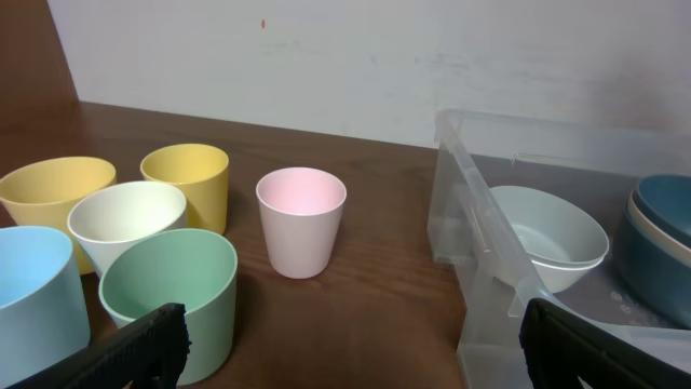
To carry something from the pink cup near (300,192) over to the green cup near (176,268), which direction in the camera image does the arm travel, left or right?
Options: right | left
left

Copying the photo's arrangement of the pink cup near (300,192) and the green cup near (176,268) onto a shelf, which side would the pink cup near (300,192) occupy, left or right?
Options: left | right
right

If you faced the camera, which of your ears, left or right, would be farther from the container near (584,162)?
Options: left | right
right

